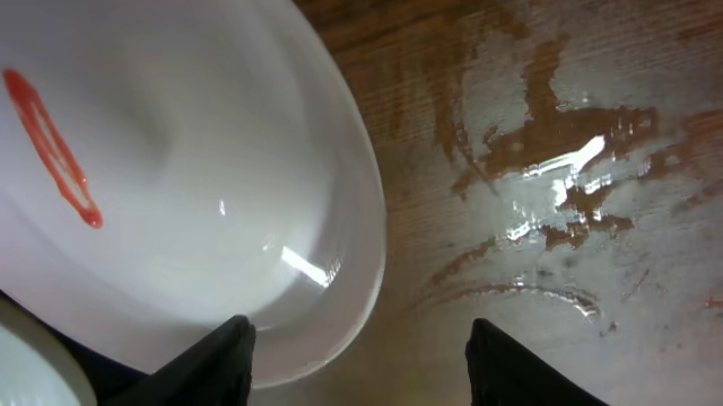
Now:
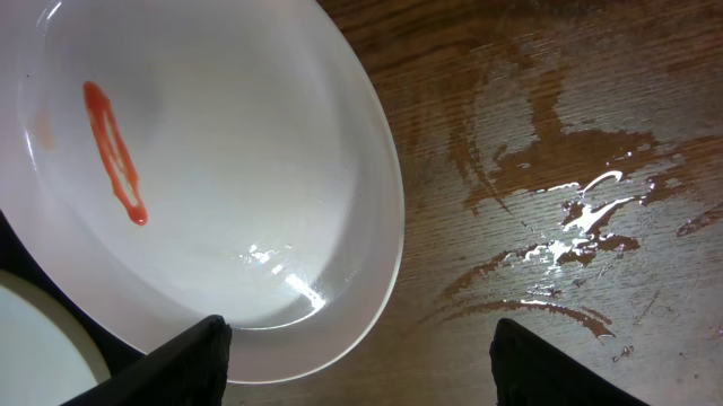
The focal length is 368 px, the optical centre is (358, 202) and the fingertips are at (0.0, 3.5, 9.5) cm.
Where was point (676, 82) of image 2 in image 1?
[685, 52]
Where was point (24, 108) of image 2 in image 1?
out of view
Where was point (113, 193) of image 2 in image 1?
[60, 194]
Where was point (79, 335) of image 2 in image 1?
[57, 352]
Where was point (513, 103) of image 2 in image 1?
[505, 79]
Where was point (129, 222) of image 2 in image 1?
[83, 224]
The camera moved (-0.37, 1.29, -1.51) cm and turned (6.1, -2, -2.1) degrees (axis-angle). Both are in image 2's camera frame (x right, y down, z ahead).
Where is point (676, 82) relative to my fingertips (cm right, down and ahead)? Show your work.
In image 1: (685, 52)
Lens distortion: small
Corrected for the turn = (685, 52) rotated by (-6.1, 2, 2.1) degrees = (701, 104)
Shift in x = 701 − 676 = 25 px
Pixels from centre = 701 − 358 = 343 px
Depth = (focal length × move right − pixels from centre × move ahead) ÷ shift = (368 × (-0.37) − 343 × (-1.51)) ÷ 25 = (-136.16 − (-517.93)) ÷ 25 = 381.77 ÷ 25 = 15.3 cm
Right of the camera ≈ 13.4 cm
Down from the camera ≈ -5.0 cm
From the fingertips = (right, down, depth) − fingertips = (13.4, -5.0, 15.3) − (0.0, 3.5, 9.5) = (13.4, -8.5, 5.8) cm
Between the fingers? no
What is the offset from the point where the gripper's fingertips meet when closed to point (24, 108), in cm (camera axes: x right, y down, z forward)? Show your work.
In image 1: out of view, so can't triangulate
Depth ≈ 15.9 cm
Right of the camera ≈ -14.6 cm
Down from the camera ≈ -4.1 cm
From the fingertips = (right, down, depth) − fingertips = (-14.6, -4.1, 15.9) − (0.0, 3.5, 9.5) = (-14.6, -7.6, 6.4) cm
Between the fingers? no
